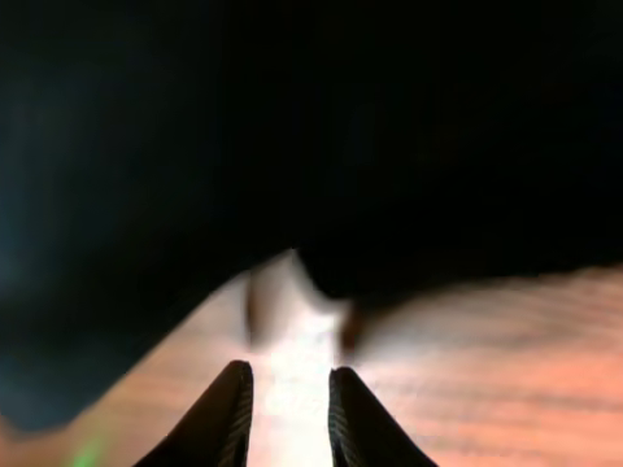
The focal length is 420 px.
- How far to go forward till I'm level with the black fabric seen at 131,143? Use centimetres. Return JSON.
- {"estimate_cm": 1.3}
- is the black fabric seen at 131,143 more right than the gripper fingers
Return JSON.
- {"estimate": false}
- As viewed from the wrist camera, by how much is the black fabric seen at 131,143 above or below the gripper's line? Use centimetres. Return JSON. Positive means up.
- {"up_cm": 5.2}
